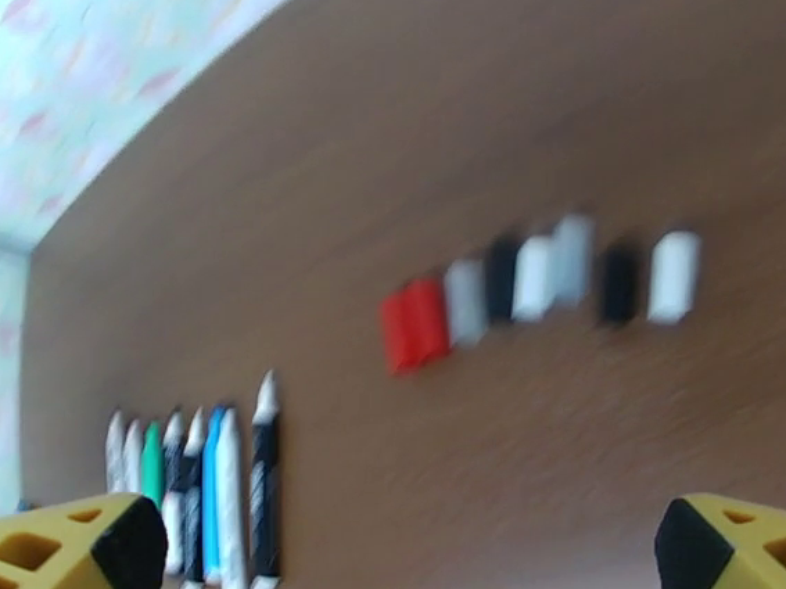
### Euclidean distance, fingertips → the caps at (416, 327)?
200 mm.

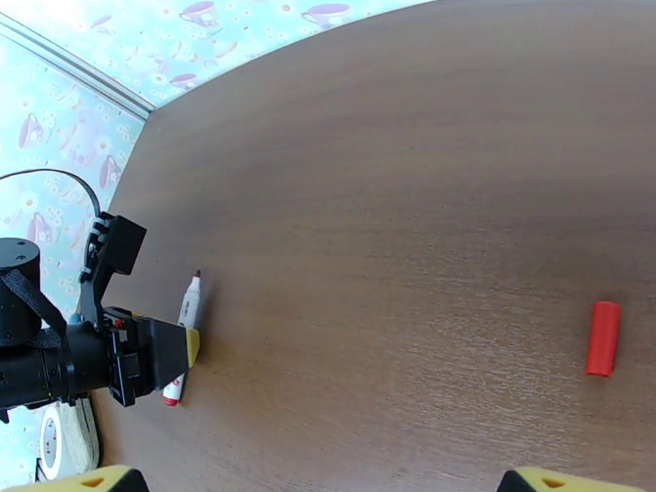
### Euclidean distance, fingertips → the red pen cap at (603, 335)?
162 mm.

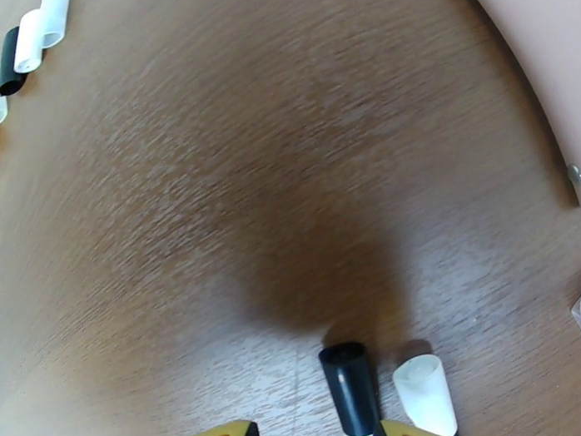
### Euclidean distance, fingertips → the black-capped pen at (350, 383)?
19 mm.

